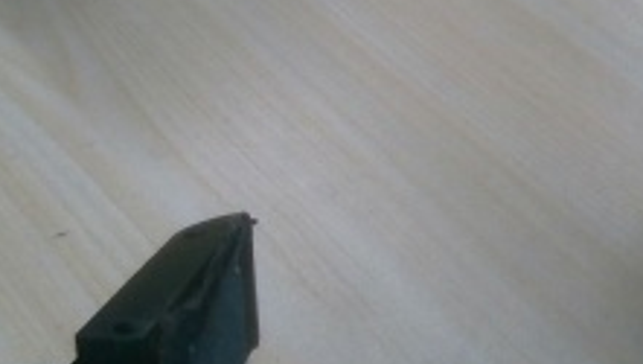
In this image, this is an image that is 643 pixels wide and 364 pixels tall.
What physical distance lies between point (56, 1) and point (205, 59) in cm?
5.2

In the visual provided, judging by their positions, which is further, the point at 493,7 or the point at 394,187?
the point at 493,7

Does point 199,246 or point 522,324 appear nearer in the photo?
point 199,246

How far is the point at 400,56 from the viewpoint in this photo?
0.631 feet

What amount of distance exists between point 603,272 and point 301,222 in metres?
0.077

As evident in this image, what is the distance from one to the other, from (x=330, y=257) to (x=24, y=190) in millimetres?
78

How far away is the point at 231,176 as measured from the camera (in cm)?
16.8

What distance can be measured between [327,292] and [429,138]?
0.054m

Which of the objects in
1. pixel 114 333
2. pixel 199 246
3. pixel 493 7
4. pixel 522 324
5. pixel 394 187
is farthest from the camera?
pixel 493 7

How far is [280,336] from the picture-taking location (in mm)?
144

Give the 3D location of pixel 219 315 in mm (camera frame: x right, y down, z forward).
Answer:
(-13, 17, 83)

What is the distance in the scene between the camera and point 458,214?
16.1 centimetres

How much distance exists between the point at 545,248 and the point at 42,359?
0.119 meters

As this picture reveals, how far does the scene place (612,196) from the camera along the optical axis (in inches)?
6.42

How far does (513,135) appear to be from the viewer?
0.175m

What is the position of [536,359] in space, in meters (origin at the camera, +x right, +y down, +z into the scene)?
(0.049, 0.041, 0.139)

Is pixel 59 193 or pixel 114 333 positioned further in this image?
pixel 59 193

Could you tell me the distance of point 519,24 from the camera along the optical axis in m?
0.201

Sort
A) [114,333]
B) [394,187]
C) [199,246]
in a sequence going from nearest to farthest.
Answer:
[114,333] < [199,246] < [394,187]

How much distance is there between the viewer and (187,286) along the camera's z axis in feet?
0.250

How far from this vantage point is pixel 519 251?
15.4cm

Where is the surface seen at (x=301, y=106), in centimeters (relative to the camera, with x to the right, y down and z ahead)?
(-0.5, -2.1, 18.1)

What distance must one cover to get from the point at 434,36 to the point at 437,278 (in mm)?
83
